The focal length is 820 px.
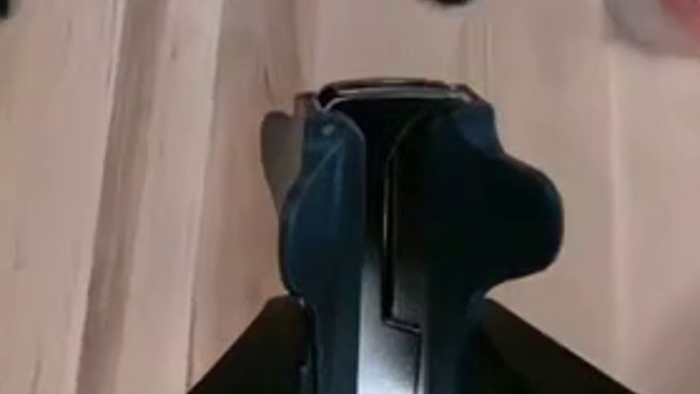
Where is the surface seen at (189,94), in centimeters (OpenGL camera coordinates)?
(-7.2, 4.6, -36.1)

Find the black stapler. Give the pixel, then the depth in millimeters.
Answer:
(385,242), 94 millimeters

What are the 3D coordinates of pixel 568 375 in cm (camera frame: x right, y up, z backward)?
(2.2, -1.8, -8.2)

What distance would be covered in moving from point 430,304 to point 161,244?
26.5cm

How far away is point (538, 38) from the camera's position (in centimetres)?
37.9

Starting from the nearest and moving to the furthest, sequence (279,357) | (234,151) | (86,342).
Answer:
(279,357)
(86,342)
(234,151)

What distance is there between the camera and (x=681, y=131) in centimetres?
37.2

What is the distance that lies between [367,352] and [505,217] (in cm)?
2.3

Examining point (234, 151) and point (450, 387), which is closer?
point (450, 387)

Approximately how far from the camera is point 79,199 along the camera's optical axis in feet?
1.136

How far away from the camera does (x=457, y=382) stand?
99mm

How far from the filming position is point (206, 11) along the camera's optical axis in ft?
1.218

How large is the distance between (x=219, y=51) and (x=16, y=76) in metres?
0.092

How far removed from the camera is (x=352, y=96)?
0.093 metres

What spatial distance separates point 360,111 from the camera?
0.093 m

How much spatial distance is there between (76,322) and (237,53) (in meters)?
0.137

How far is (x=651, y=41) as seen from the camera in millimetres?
382

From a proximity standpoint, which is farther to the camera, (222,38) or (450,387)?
(222,38)
